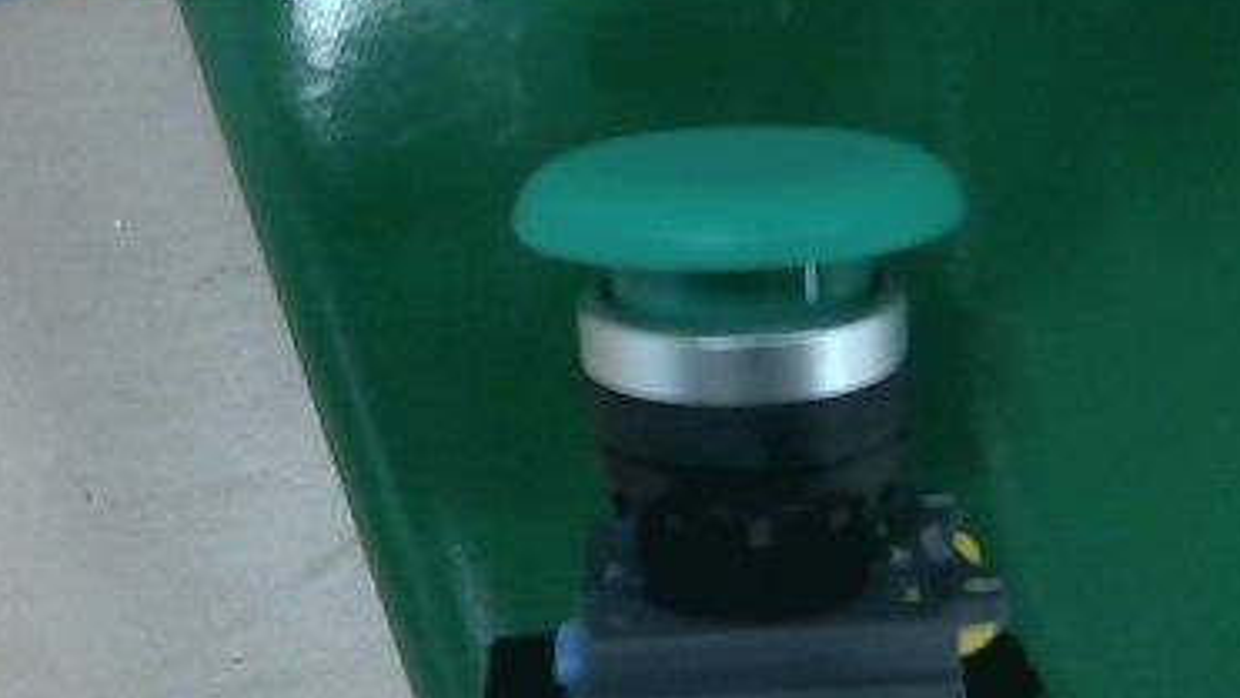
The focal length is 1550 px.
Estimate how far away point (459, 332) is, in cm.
17.6
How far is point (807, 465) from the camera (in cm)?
12.5
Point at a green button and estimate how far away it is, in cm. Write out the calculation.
Location: (693, 198)
Edges: (519, 200), (960, 200)
Apparent size = 960 - 519 = 441 px
Actual size ≈ 3.7 cm
Distance from the camera = focal length · actual size / apparent size = 1550 · 3.7 / 441 = 13.0 cm
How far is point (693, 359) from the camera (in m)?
0.12
